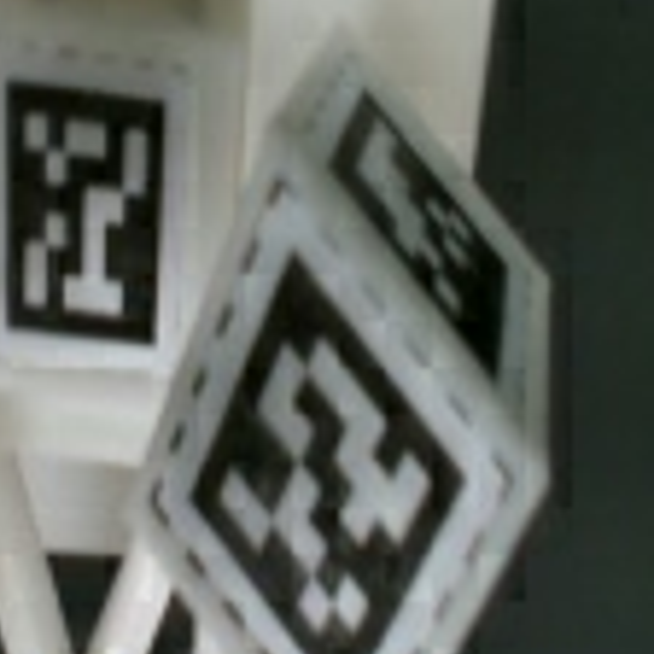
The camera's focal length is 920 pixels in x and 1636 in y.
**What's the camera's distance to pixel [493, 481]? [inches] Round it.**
3 inches.

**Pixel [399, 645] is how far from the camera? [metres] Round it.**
0.09 metres.

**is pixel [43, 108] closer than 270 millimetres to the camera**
Yes.

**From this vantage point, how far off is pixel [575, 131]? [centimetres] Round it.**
24 centimetres.

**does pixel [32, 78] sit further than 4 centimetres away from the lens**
Yes.

